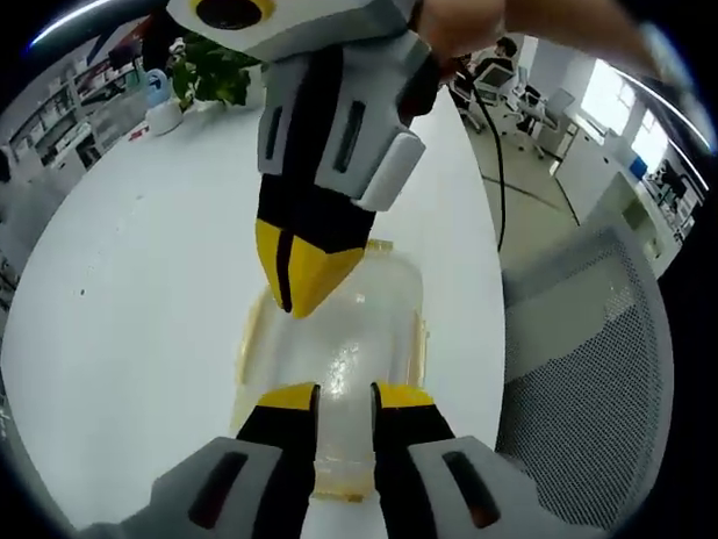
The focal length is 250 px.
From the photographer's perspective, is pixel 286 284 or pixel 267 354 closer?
pixel 286 284

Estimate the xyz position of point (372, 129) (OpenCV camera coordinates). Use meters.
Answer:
(0.004, -0.045, 0.070)

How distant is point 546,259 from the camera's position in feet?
0.73

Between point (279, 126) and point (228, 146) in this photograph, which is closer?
point (279, 126)

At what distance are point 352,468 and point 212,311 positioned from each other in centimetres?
20.3

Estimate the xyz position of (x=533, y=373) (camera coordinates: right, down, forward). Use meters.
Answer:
(0.203, 0.121, 0.212)

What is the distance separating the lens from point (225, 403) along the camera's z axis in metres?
0.17

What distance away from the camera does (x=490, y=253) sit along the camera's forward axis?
28.8 centimetres

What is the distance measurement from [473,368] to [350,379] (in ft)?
0.40

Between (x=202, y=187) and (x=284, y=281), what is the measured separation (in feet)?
1.06

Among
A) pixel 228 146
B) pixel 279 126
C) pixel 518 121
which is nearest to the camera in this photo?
pixel 279 126

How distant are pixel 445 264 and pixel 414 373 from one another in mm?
130

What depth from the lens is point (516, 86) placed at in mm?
1497

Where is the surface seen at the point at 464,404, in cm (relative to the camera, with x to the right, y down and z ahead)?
(9.9, 12.7, 19.0)

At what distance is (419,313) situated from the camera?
0.782 feet

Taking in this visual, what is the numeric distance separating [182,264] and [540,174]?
9.450 feet

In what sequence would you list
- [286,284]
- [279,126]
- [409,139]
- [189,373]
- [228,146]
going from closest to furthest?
[409,139]
[279,126]
[286,284]
[189,373]
[228,146]

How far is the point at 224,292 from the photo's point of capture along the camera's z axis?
234 mm

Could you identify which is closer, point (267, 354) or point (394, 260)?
point (267, 354)

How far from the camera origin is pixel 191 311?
0.22 m

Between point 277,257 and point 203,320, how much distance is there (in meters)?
0.17

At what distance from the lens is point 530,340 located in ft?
0.77

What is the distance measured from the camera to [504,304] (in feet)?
0.92
